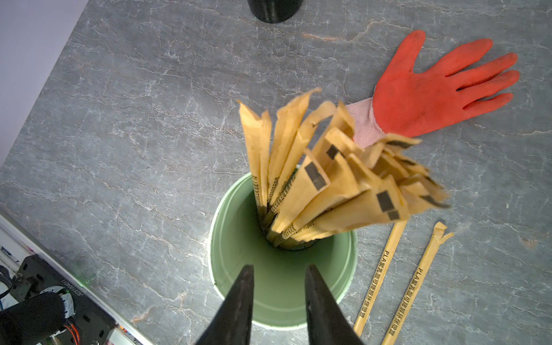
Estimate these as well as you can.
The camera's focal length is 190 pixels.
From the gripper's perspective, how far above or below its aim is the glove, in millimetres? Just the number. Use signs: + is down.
-43
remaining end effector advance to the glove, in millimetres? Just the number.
211
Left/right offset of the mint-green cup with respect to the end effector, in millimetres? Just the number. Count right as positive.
-42
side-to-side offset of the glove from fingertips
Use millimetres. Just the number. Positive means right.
+190
